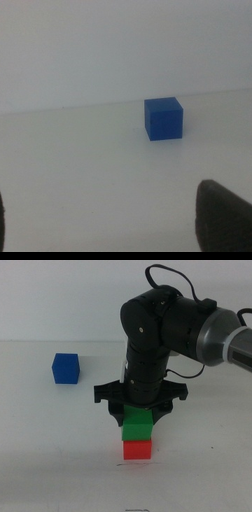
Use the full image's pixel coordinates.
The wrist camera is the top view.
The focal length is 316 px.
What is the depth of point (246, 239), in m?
0.08
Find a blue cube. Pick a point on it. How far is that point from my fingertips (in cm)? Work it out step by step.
Where the fingertips would meet: at (105, 203), depth ≈ 11.9 cm
Blue cube: at (162, 118), depth ≈ 47.8 cm
Forward = object depth - fingertip depth = 47.8 - 11.9 = 35.9 cm
Right of the fingertips ≈ 9.7 cm
Down from the fingertips ≈ -4.2 cm
Distance = sqrt(forward^2 + right^2 + down^2) = sqrt(35.9^2 + 9.7^2 + (-4.2)^2) = 37.4 cm
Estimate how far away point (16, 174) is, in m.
0.45
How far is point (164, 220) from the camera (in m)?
0.34
